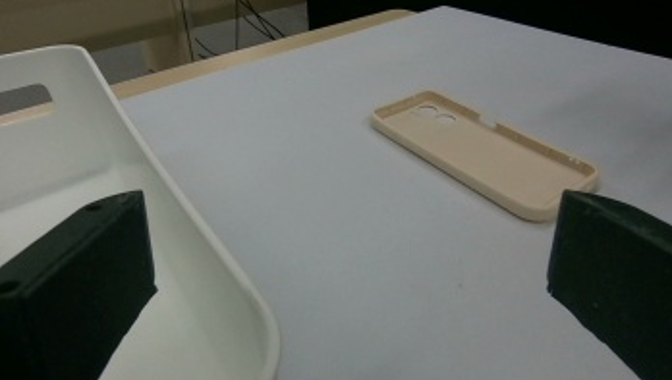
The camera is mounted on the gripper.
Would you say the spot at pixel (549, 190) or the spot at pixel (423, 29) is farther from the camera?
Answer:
Of the spot at pixel (549, 190) and the spot at pixel (423, 29), the one farther from the camera is the spot at pixel (423, 29).
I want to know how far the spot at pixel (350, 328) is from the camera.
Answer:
Along the camera's viewing axis, the spot at pixel (350, 328) is 214 millimetres out.
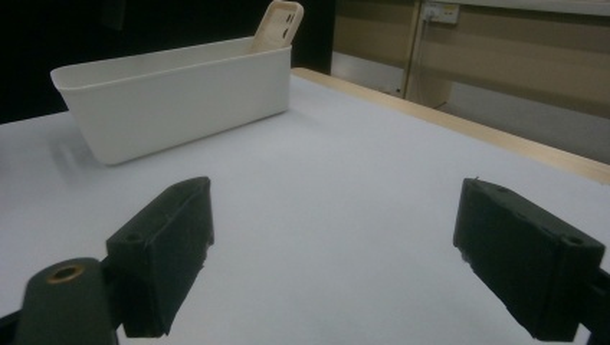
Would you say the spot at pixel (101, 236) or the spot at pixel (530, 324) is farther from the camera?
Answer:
Of the spot at pixel (101, 236) and the spot at pixel (530, 324), the one farther from the camera is the spot at pixel (101, 236).
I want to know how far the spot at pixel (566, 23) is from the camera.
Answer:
Along the camera's viewing axis, the spot at pixel (566, 23) is 1241 millimetres out.
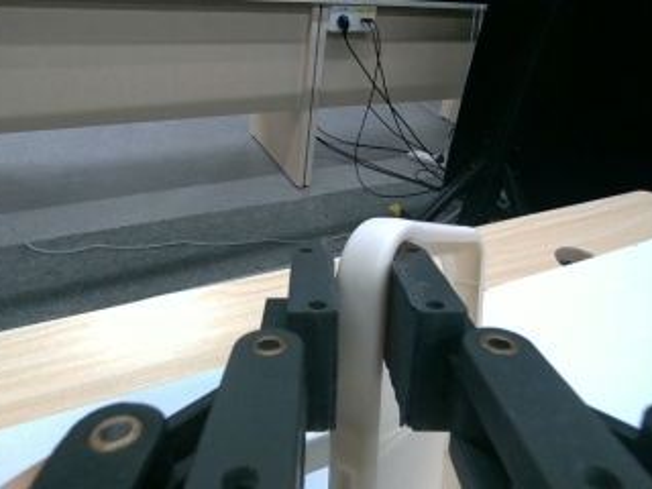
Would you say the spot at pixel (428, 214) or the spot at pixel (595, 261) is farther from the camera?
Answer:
Of the spot at pixel (428, 214) and the spot at pixel (595, 261), the one farther from the camera is the spot at pixel (428, 214).
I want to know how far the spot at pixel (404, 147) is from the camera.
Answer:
Along the camera's viewing axis, the spot at pixel (404, 147) is 2149 millimetres out.
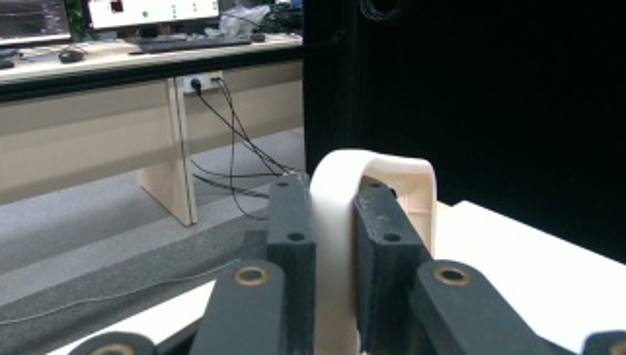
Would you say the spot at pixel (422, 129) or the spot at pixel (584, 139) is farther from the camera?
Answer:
Of the spot at pixel (422, 129) and the spot at pixel (584, 139), the one farther from the camera is the spot at pixel (422, 129).
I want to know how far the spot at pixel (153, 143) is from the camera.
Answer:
Along the camera's viewing axis, the spot at pixel (153, 143) is 1636 millimetres out.
